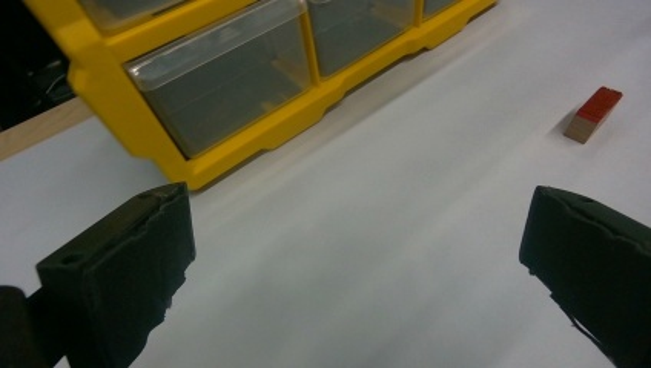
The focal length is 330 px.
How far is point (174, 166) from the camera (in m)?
0.221
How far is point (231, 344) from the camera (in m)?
0.189
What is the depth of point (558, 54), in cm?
30.4
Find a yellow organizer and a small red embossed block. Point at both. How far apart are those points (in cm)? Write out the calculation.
Yellow organizer: pixel (149, 57), depth ≈ 17.7 cm
Small red embossed block: pixel (593, 112), depth ≈ 22.4 cm
Offset across the image ≈ 27.6 cm
Depth offset = 22.4 - 17.7 = 4.7 cm
Distance = √(offset across the image² + depth offset²) = √(27.6² + 4.7²) = 28.0 cm
